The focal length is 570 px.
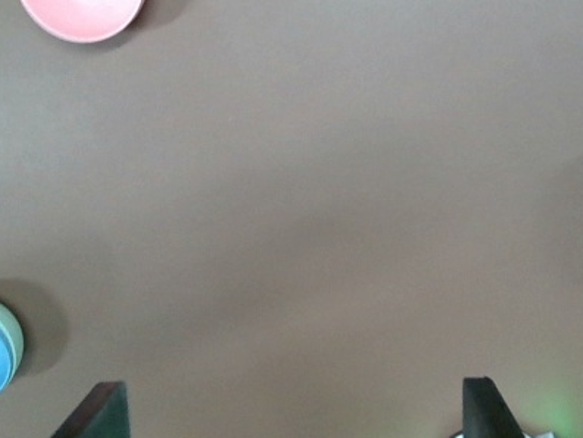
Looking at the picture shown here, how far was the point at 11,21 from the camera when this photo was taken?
2.103 feet

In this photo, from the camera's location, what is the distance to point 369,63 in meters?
0.604

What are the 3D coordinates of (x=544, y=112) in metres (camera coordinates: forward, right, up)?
(0.595, 0.277, 0.116)

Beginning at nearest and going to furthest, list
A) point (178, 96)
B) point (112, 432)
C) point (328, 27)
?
1. point (112, 432)
2. point (328, 27)
3. point (178, 96)

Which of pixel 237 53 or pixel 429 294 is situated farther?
pixel 429 294

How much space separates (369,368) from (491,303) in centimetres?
17.1

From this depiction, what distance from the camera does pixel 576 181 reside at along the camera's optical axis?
2.014 feet

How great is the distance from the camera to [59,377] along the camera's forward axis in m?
0.781

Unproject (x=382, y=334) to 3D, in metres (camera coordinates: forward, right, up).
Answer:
(0.703, 0.113, -0.141)

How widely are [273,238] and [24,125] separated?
31.9cm

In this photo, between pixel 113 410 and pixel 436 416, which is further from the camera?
pixel 436 416

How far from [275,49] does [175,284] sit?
31.0 cm

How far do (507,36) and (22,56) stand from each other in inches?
21.17

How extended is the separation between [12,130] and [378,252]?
0.451 metres

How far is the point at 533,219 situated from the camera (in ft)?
2.080

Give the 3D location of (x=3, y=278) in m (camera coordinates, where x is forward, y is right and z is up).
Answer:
(0.745, -0.359, -0.073)

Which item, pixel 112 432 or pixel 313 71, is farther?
pixel 313 71

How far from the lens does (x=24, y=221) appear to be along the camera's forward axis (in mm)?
717

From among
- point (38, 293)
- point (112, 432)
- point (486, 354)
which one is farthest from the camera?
point (38, 293)

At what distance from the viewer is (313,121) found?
24.86 inches

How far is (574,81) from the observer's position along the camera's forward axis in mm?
581

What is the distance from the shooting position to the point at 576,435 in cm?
71.4

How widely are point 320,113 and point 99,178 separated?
0.274 meters
